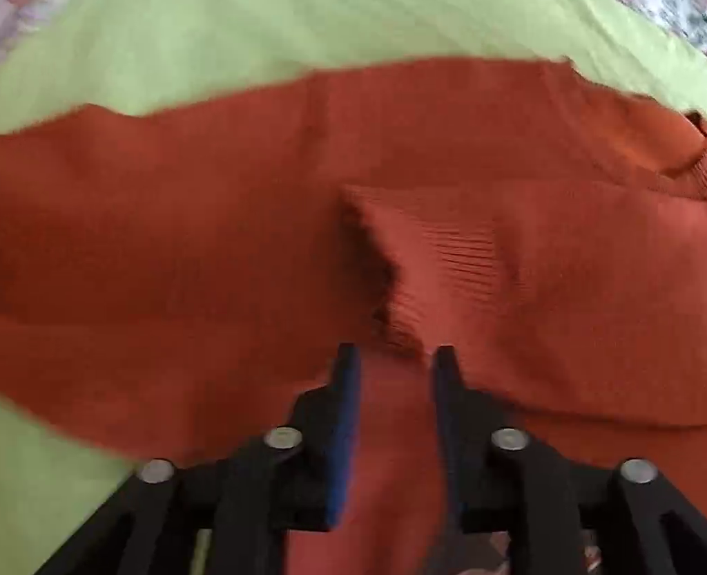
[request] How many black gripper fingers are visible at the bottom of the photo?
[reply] Two
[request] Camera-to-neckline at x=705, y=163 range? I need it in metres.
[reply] about 0.21 metres
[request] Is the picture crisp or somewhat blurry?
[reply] Somewhat blurry
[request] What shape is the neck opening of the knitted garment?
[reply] The neck opening is rounded, with a curved edge.
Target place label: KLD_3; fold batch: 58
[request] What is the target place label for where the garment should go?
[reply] The target place label is KLD_3.
